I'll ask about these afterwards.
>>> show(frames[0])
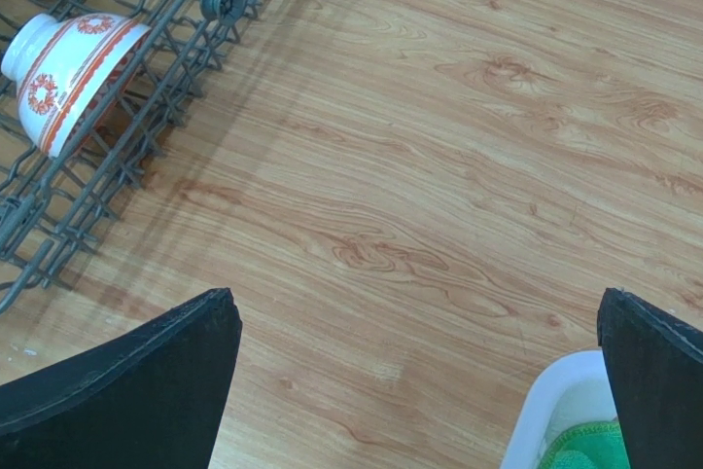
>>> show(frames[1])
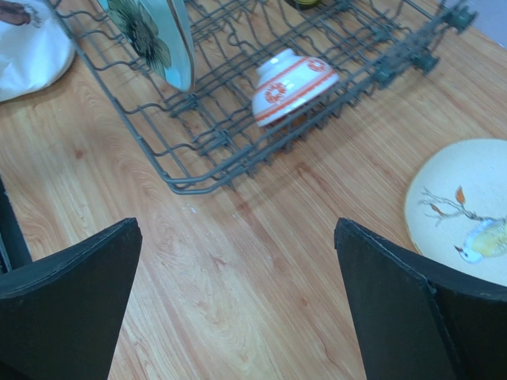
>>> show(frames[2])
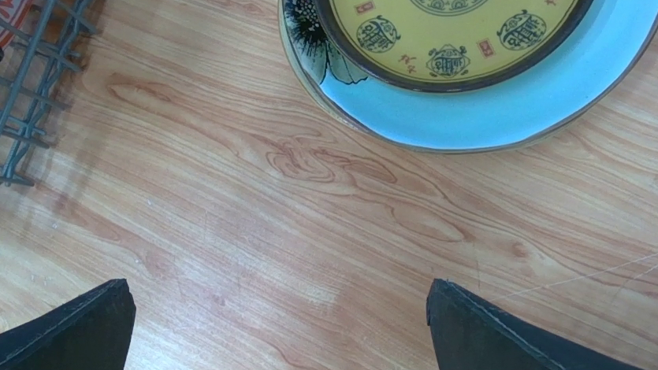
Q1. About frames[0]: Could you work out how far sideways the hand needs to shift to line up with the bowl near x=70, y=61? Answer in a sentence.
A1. I'd say 21.5 cm left.

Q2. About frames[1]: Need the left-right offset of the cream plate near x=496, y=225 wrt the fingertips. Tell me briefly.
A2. Best guess: 29.3 cm right.

